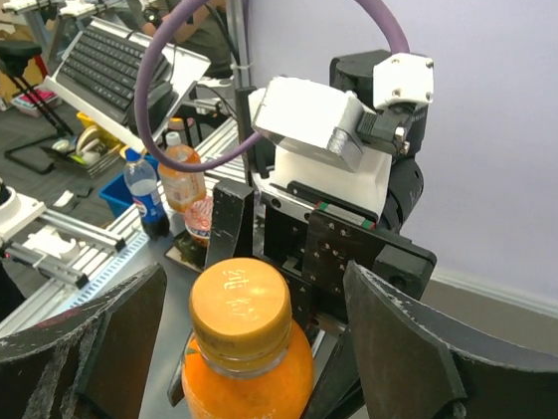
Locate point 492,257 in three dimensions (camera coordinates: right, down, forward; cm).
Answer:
(43.7, 9.8, 80.6)

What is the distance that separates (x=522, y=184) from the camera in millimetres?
688

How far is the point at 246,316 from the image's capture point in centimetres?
14.3

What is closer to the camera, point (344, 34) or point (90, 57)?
point (344, 34)

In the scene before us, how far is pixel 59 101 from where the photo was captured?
313.9 centimetres

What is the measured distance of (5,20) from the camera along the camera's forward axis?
3.73 meters

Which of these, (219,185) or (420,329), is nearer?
(420,329)

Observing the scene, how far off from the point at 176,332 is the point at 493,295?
0.64m

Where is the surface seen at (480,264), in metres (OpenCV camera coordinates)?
(0.425, 0.116, 0.830)

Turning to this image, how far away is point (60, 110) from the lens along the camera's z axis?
306.4cm

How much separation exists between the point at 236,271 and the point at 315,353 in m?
0.58

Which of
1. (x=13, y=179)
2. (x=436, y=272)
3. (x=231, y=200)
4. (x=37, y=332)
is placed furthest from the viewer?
(x=13, y=179)

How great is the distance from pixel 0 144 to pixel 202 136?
1.77 m

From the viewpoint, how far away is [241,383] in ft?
0.51

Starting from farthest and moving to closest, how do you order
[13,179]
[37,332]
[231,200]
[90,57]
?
[13,179]
[90,57]
[231,200]
[37,332]

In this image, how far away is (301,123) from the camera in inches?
6.08

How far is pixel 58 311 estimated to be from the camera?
30.55 inches

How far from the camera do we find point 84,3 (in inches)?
97.38

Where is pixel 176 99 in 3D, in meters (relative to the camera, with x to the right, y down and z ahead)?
(-0.172, -0.184, 0.650)

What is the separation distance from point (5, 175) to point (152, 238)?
2.22 meters

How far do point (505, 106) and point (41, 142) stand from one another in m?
3.00

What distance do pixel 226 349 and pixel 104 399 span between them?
0.194 feet

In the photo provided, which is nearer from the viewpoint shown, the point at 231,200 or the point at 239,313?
the point at 239,313
